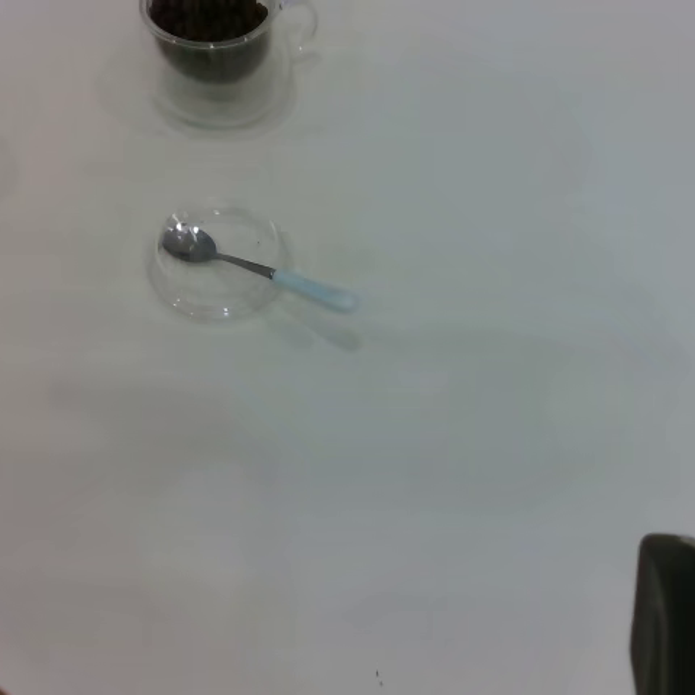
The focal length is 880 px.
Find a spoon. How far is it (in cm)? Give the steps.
Pixel: (186, 242)
Edges: (163, 234), (358, 299)
Apparent size = sqrt((358 - 163)^2 + (299 - 234)^2) = 206 px
Actual size ≈ 13.0 cm
Depth = focal length * actual size / apparent size = 880 * 13.0 / 206 = 55.5 cm
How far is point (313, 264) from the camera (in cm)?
56.6
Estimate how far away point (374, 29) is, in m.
0.682
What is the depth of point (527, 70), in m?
0.671
